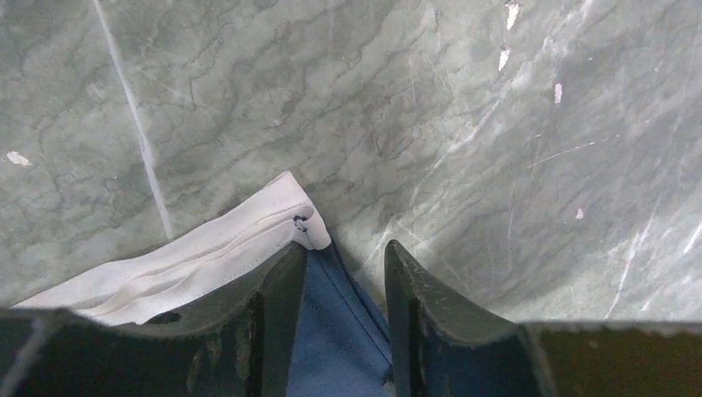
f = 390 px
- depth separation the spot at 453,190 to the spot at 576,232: 3.2 centimeters
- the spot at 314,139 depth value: 13.5 centimeters
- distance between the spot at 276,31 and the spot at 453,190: 9.1 centimeters
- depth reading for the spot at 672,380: 3.0 centimeters
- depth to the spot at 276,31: 11.8 centimeters
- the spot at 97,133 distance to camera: 11.7 centimeters
